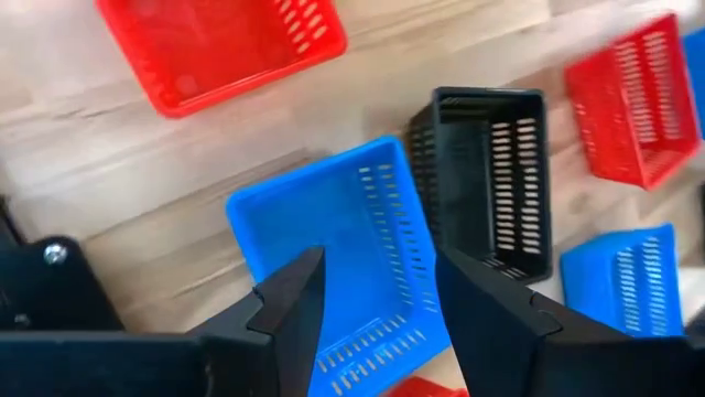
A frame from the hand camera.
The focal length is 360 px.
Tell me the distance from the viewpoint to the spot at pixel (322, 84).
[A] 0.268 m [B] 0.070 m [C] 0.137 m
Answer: A
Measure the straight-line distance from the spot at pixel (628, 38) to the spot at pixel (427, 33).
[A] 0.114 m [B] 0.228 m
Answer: B
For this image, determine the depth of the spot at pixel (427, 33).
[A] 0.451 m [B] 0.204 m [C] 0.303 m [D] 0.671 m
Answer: C
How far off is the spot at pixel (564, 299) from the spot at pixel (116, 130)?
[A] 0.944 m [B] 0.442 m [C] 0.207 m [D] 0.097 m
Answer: B
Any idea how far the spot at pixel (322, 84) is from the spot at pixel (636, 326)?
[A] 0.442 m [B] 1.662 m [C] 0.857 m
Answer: A
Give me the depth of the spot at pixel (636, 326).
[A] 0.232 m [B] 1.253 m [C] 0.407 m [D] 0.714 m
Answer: C
